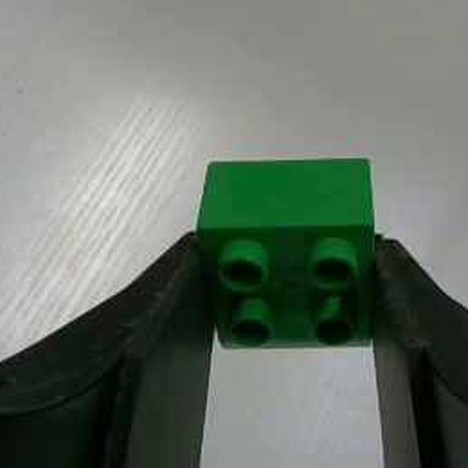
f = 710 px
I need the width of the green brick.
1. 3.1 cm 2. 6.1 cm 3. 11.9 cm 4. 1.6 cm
1.
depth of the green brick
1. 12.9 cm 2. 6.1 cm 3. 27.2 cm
1.
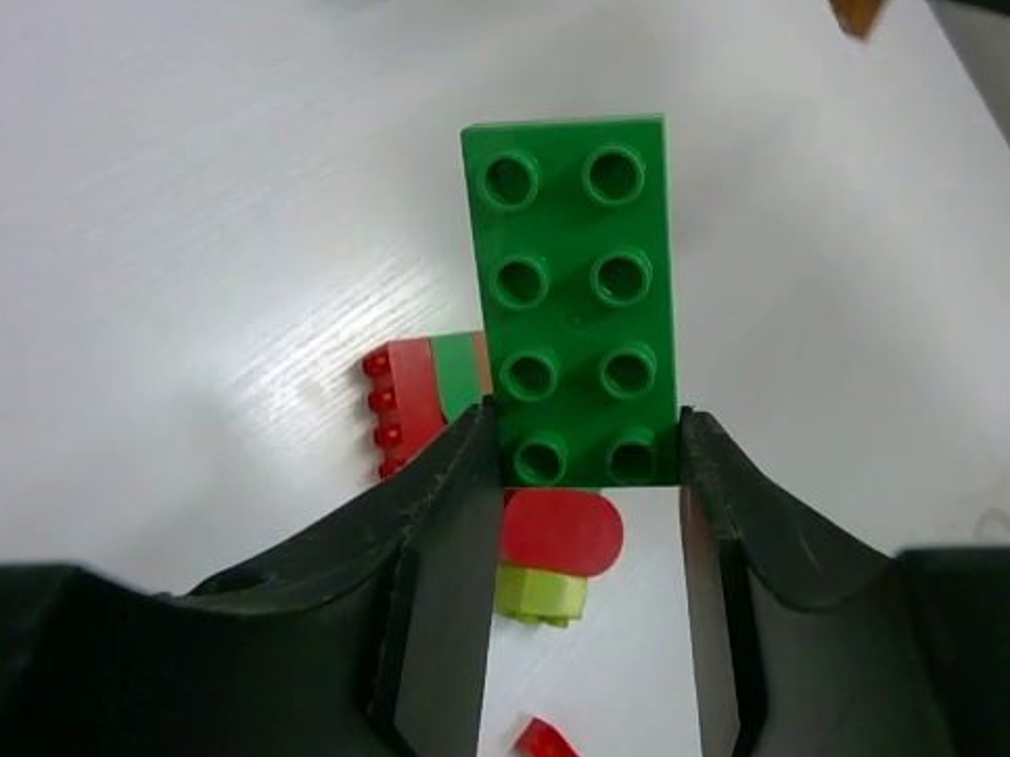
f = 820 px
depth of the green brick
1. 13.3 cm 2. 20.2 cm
1.
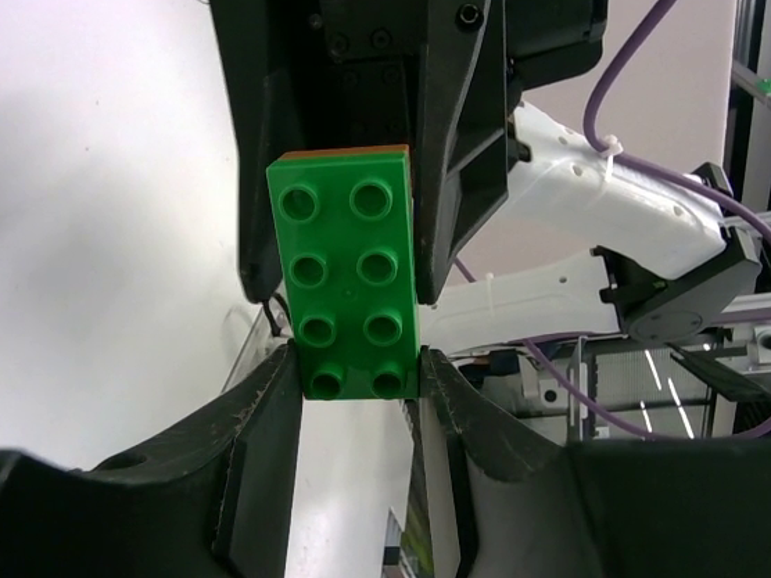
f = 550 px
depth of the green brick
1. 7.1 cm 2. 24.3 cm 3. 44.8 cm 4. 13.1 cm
4.
